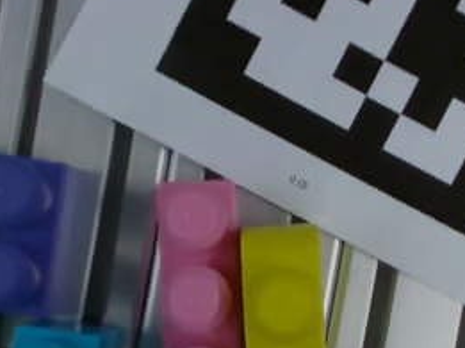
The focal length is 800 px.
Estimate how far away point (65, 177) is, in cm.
32.1
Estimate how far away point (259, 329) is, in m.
0.303
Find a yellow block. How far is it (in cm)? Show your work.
Location: (280, 250)
Endpoints: (245, 304), (323, 300)
Apparent span = √((323 - 245)² + (304 - 300)²) = 78 px
True span ≈ 2.9 cm
Distance from the camera = focal length · true span / apparent span = 800 · 2.9 / 78 = 29.7 cm
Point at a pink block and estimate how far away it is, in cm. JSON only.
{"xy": [202, 300], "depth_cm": 30.5}
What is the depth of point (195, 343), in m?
0.315
